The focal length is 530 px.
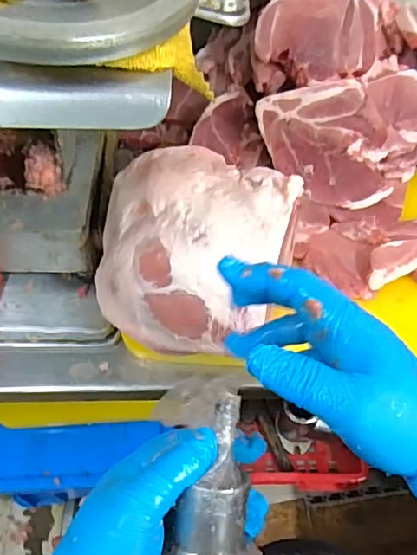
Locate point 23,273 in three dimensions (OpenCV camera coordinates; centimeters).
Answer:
(-22.9, 0.2, 69.6)

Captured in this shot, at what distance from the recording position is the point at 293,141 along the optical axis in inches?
26.87

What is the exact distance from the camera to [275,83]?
719mm

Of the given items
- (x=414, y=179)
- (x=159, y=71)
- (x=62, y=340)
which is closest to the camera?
(x=159, y=71)

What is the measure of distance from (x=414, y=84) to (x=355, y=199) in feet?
0.540

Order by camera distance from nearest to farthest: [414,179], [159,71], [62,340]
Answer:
[159,71] < [62,340] < [414,179]

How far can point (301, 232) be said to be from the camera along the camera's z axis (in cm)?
69.1

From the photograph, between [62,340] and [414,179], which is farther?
[414,179]

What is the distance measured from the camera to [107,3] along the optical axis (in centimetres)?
35.1

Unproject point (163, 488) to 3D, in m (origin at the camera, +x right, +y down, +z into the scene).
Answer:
(-0.024, 0.119, 0.284)

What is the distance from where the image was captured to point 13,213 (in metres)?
0.628

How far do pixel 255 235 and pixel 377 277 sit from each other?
0.195m

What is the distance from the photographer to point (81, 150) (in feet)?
2.278

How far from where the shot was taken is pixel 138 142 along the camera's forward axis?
0.847 meters

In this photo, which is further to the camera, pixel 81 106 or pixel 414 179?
pixel 414 179

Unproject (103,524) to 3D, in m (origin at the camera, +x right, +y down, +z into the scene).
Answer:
(-0.056, 0.135, 0.276)

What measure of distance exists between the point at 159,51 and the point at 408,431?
0.869 ft

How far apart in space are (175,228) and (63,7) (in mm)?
237

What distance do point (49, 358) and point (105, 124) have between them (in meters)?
0.383

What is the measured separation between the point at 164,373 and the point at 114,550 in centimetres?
37.7

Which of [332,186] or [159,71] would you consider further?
[332,186]

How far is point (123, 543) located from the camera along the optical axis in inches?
10.58

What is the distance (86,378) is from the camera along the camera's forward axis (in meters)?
0.652
